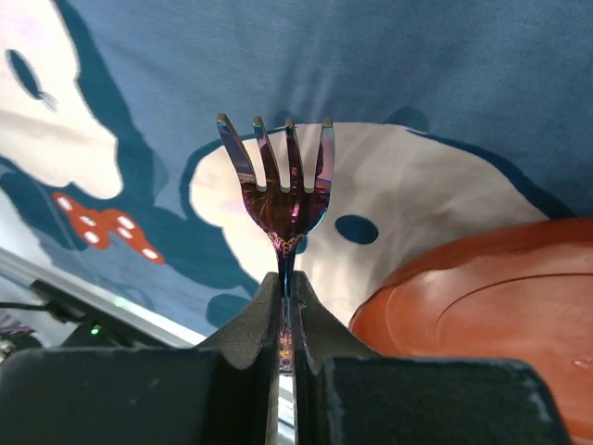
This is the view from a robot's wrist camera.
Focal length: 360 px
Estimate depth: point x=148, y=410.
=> 3.0 cm
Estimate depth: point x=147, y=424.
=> 3.0 cm
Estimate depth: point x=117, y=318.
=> 37.3 cm
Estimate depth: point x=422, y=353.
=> 17.4 cm
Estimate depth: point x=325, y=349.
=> 7.3 cm
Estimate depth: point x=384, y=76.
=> 9.0 cm
